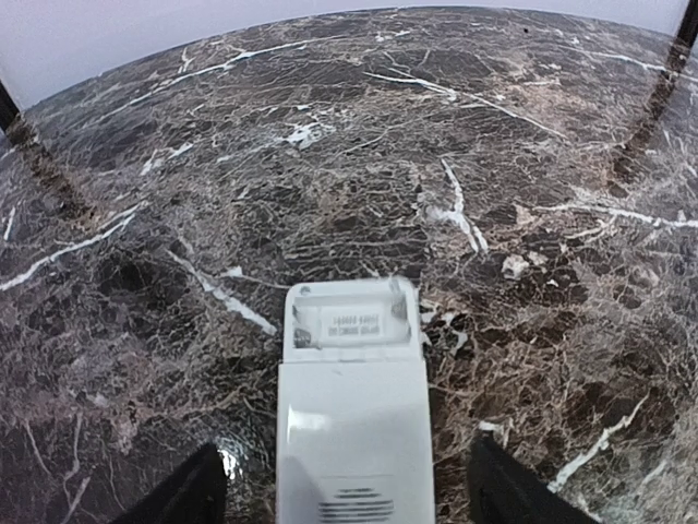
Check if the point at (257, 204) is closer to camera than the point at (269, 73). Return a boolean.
true

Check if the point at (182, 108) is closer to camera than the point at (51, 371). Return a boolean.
false

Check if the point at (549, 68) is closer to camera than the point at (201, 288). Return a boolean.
false

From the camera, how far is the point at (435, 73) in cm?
28.2 centimetres

